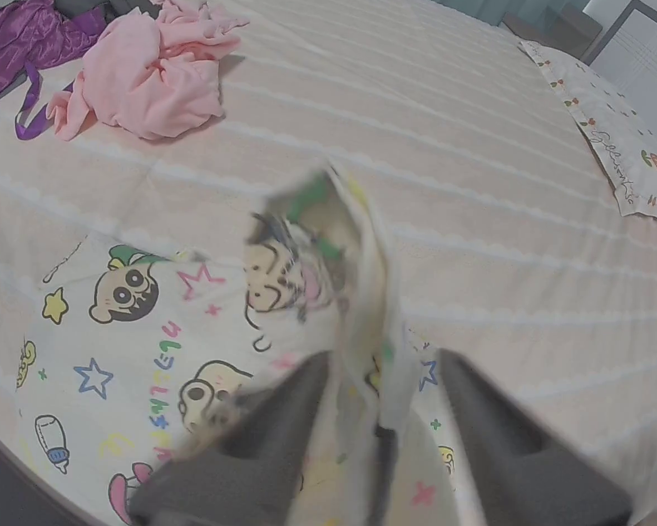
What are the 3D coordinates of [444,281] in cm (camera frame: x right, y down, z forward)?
(11.1, 2.1, 26.7)

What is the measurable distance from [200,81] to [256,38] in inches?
8.91

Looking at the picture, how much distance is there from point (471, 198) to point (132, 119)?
0.388 m

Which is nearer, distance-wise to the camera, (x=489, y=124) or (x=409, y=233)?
(x=409, y=233)

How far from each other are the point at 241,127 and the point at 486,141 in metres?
0.358

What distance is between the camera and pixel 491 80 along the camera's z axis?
492 mm

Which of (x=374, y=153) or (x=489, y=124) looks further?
(x=489, y=124)

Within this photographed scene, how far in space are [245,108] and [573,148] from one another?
25.28 inches

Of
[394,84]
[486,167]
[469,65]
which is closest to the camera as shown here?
[486,167]

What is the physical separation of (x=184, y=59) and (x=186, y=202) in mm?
174

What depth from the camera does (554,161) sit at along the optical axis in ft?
1.328

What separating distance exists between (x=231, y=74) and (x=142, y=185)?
0.203 m

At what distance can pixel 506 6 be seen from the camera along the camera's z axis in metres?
0.885

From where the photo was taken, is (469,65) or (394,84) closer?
(394,84)

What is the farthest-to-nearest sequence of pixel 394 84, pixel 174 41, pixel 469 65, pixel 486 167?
pixel 469 65 > pixel 394 84 > pixel 486 167 > pixel 174 41

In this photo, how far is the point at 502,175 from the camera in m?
0.350

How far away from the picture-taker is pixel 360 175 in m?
0.301

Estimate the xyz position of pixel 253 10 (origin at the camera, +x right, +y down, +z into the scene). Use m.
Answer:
(-0.169, -0.473, 0.428)

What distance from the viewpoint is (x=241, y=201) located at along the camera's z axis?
263 millimetres

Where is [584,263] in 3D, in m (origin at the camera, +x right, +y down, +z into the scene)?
(0.359, 0.016, 0.313)

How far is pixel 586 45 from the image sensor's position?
0.701 m

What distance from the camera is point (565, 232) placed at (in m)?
0.329

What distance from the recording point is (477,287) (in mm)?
270
